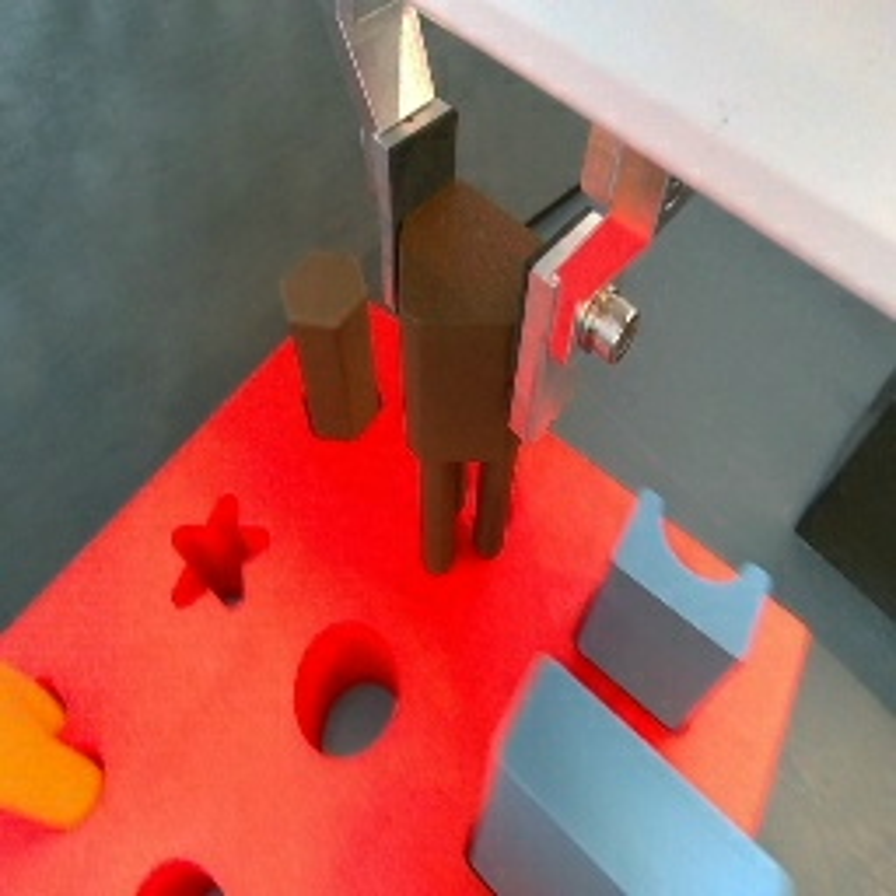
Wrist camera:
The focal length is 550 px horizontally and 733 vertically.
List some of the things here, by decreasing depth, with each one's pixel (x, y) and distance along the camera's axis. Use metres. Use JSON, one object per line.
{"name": "brown hexagonal peg", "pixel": [323, 295], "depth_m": 0.199}
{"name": "red board with holes", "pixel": [201, 645], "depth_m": 0.194}
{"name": "blue notched block", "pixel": [663, 631], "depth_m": 0.153}
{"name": "orange plastic piece", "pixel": [43, 778], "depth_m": 0.153}
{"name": "blue rectangular block", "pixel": [575, 806], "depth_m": 0.078}

